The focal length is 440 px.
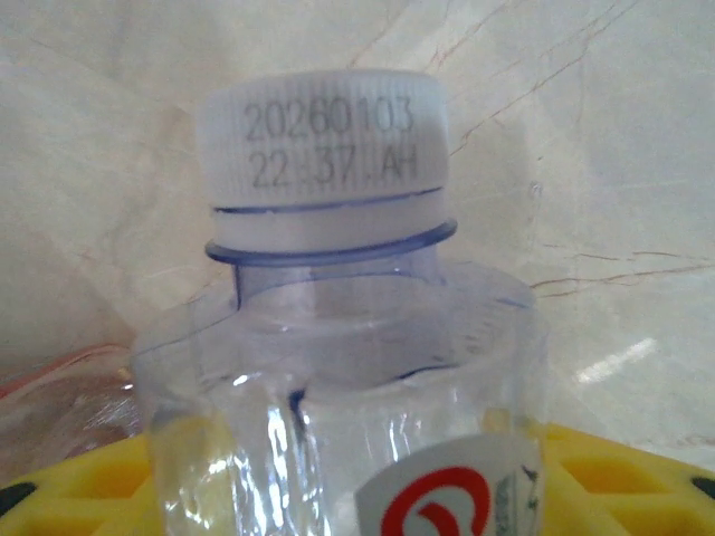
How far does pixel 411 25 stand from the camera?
0.335 feet

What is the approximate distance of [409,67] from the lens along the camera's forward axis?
104 millimetres

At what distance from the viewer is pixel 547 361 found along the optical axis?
11.1cm

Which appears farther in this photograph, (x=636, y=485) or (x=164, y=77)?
(x=164, y=77)

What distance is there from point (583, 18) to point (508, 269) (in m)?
0.06

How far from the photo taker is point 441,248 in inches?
4.60

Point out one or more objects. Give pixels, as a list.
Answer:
- white-capped bottle (334, 369)

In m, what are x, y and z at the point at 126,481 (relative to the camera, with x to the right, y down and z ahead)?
(-0.037, 0.035, 0.071)

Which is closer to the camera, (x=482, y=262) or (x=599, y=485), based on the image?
(x=599, y=485)

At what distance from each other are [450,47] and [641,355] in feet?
0.28

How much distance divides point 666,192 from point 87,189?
0.505 feet

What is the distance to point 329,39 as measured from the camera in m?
0.11

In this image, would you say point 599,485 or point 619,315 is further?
point 619,315

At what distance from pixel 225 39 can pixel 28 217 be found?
86mm

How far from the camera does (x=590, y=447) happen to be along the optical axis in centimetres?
7.2

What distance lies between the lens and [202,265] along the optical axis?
128 millimetres

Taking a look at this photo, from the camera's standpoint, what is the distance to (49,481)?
64mm

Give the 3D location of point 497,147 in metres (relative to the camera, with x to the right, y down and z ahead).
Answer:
(0.034, -0.029, 0.103)
